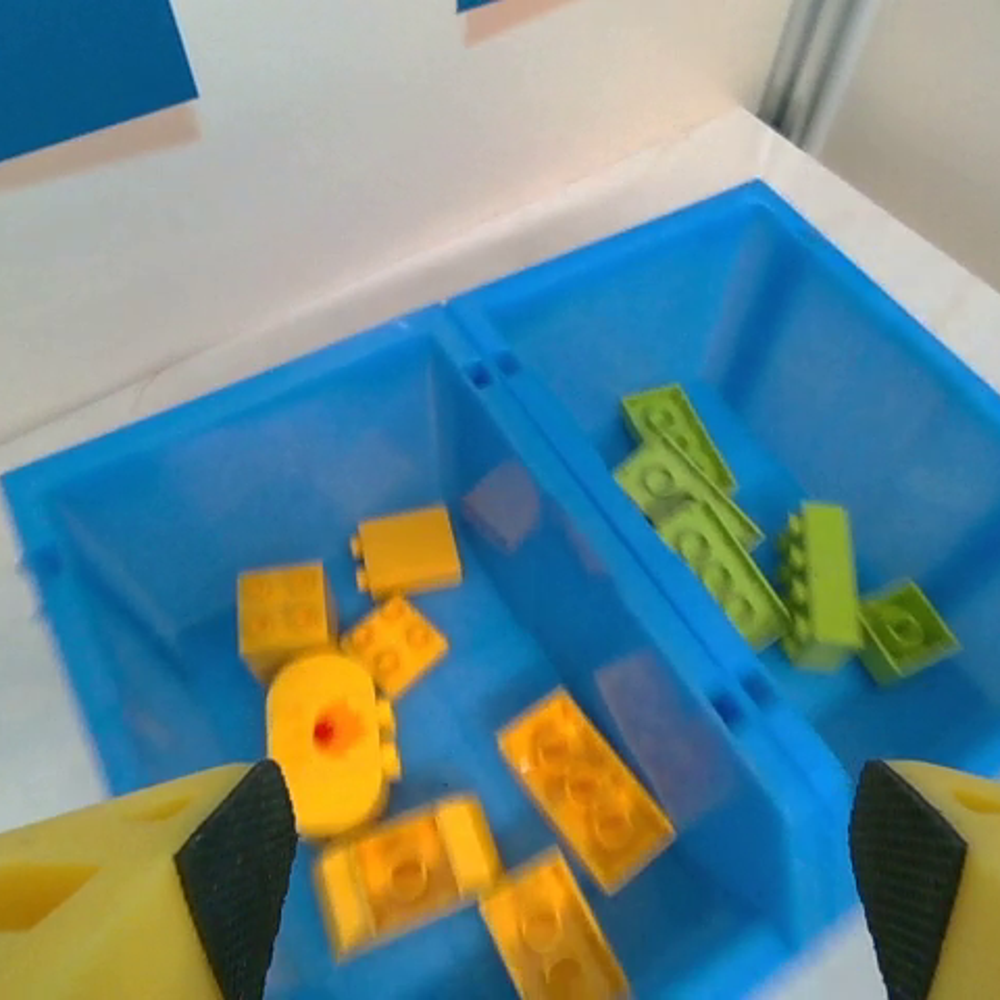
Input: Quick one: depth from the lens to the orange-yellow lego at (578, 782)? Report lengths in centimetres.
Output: Roughly 29.5 centimetres
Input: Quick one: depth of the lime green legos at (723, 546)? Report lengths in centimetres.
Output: Roughly 35.1 centimetres
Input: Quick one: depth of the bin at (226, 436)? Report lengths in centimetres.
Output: Roughly 26.8 centimetres
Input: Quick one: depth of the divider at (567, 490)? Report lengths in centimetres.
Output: Roughly 25.7 centimetres
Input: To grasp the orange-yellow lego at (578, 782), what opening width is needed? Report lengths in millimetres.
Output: Roughly 34 millimetres
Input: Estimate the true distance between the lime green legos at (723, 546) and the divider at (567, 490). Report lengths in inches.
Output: Roughly 4.7 inches
